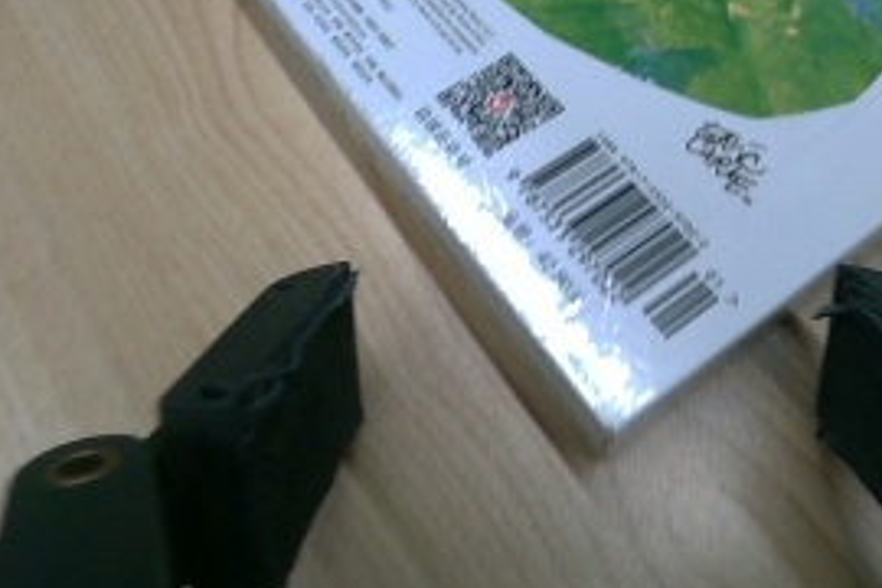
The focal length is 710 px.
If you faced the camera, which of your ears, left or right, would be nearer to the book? left
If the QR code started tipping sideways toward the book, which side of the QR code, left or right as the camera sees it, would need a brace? right
